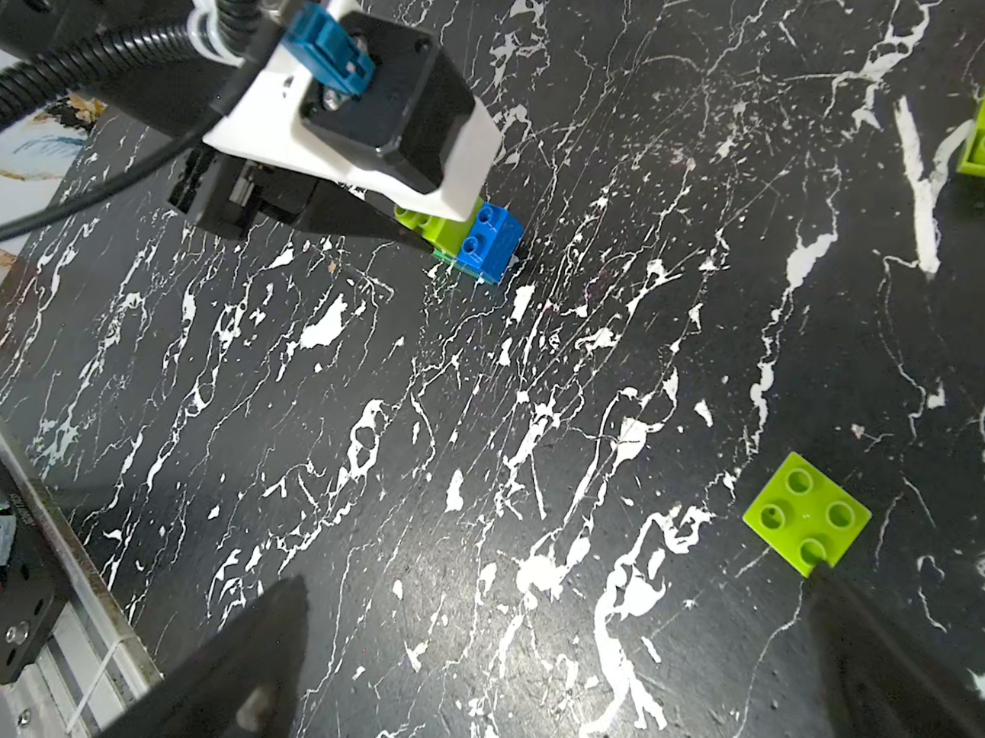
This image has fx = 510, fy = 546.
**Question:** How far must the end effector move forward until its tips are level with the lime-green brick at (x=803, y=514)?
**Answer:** approx. 3.0 in

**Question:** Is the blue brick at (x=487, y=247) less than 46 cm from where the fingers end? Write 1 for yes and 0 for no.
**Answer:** 1

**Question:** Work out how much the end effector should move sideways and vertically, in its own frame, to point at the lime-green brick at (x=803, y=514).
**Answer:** 3.4 in right, 2.3 in down

